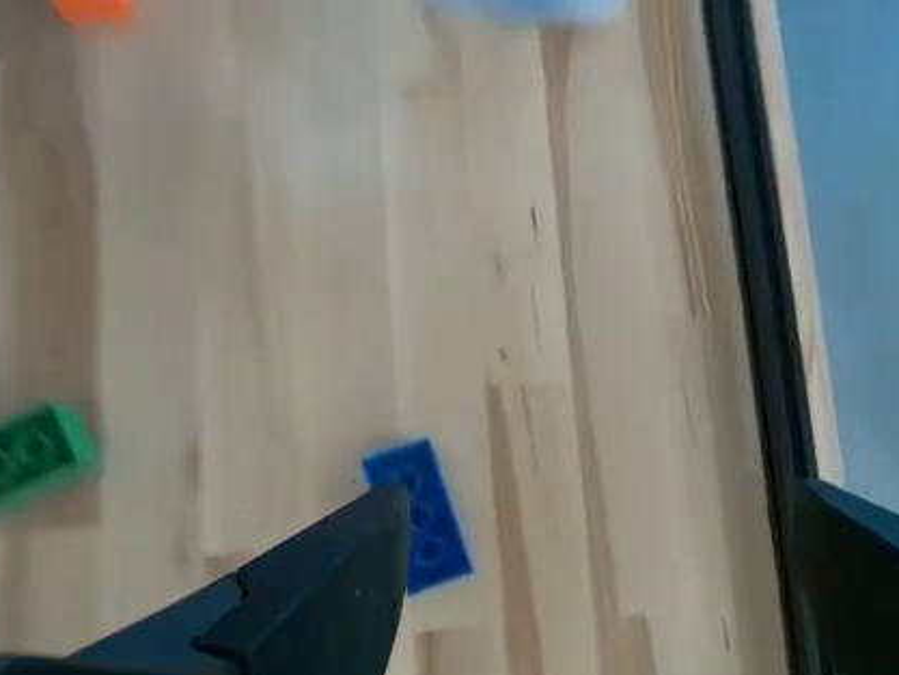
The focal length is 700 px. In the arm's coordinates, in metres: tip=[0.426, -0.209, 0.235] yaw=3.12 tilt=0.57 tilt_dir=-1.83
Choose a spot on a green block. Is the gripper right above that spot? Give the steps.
Green block: at (26, 456)
Where the gripper would land: (490, 519)
Offset right in the image ≈ -0.200 m
Offset up in the image ≈ 0.025 m
Image right, in the arm's axes = (cos(yaw), sin(yaw)) = (cos(3.12), sin(3.12)) = (-1.000, 0.022)
Image up, in the arm's axes = (-sin(yaw), cos(yaw)) = (-0.022, -1.000)
Move = offset right * image right + offset up * image up = -0.200 * (-1.000, 0.022) + 0.025 * (-0.022, -1.000) = (0.199, -0.029) m
Target = tip + move = (0.426, -0.209) + (0.199, -0.029) = (0.625, -0.238) m
Length of the move = sqrt(0.199^2 + (-0.029)^2) = 0.201 m
Lined up (within 0.02 m)? 0.201 >= 0.02, so no
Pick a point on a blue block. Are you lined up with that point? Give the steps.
Blue block: at (402, 464)
Where the gripper would land: (490, 519)
Offset right in the image ≈ -0.043 m
Offset up in the image ≈ 0.024 m
Image right, in the arm's axes = (cos(yaw), sin(yaw)) = (cos(3.12), sin(3.12)) = (-1.000, 0.022)
Image up, in the arm's axes = (-sin(yaw), cos(yaw)) = (-0.022, -1.000)
Move = offset right * image right + offset up * image up = -0.043 * (-1.000, 0.022) + 0.024 * (-0.022, -1.000) = (0.042, -0.025) m
Target = tip + move = (0.426, -0.209) + (0.042, -0.025) = (0.468, -0.234) m
Length of the move = sqrt(0.042^2 + (-0.025)^2) = 0.049 m
Lined up (within 0.02 m)? 0.049 >= 0.02, so no
